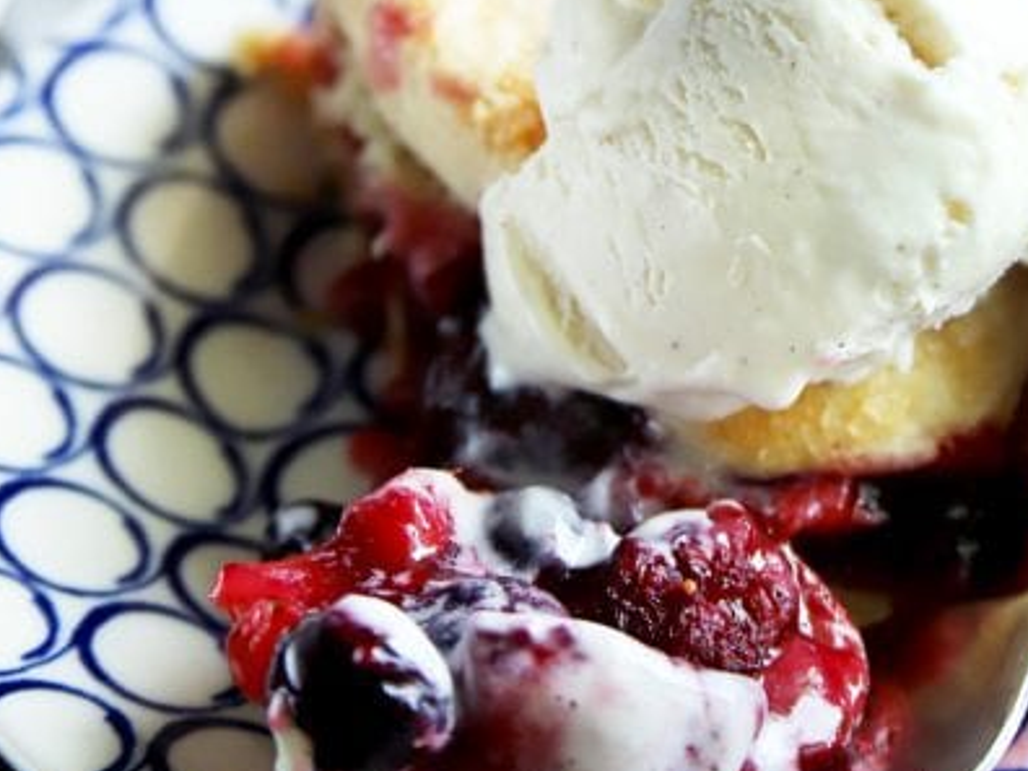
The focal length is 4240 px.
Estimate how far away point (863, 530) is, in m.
0.403
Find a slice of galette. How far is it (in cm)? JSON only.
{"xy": [881, 486], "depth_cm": 40.3}
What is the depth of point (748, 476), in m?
0.397
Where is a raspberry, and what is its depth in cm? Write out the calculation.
Position in the image: (697, 590)
Endpoints: (577, 577), (798, 600)
Apparent span = √((798 − 577)² + (600 − 577)²) = 222 px
Physical span ≈ 2.0 cm
Distance = focal length × physical span ÷ apparent span = 4240 × 2.0 ÷ 222 = 38.2 cm
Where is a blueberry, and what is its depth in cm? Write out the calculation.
Position in the image: (364, 689)
Endpoints: (320, 613), (408, 759)
Apparent span = √((408 − 320)² + (759 − 613)²) = 170 px
Physical span ≈ 1.4 cm
Distance = focal length × physical span ÷ apparent span = 4240 × 1.4 ÷ 170 = 34.9 cm
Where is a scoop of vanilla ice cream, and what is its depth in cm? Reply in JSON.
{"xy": [795, 149], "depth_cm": 38.3}
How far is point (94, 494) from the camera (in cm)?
40.1
